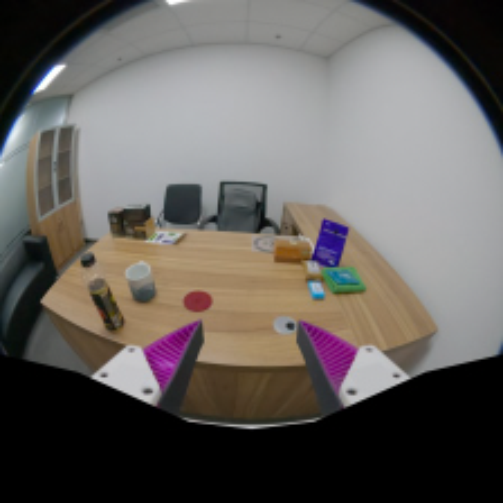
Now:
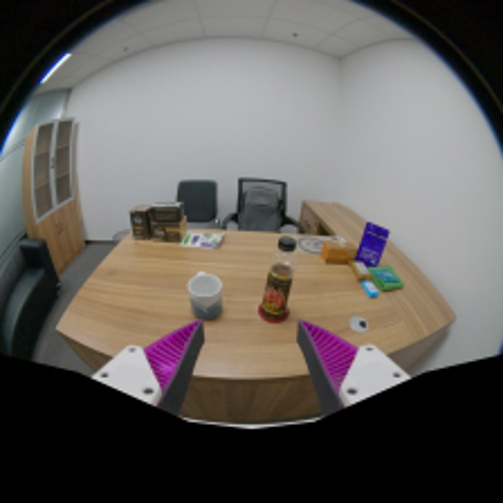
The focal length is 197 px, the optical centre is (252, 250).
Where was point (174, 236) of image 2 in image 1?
[141, 234]
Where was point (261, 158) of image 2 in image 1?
[245, 161]
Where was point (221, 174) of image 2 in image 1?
[207, 178]
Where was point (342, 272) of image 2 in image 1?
[291, 271]
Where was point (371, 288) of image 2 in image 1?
[317, 289]
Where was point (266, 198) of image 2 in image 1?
[244, 200]
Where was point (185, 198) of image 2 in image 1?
[170, 201]
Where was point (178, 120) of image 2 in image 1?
[167, 126]
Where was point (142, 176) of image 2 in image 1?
[135, 180]
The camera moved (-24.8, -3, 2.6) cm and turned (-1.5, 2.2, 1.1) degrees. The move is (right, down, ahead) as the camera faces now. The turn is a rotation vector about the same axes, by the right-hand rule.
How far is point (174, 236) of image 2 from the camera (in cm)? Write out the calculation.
Match in image 1: (141, 234)
Lens distortion: too large to triangulate
Estimated depth ≈ 82.7 cm
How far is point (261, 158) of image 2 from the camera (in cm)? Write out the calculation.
Match in image 1: (245, 161)
Lens distortion: too large to triangulate
Estimated depth ≈ 180.5 cm
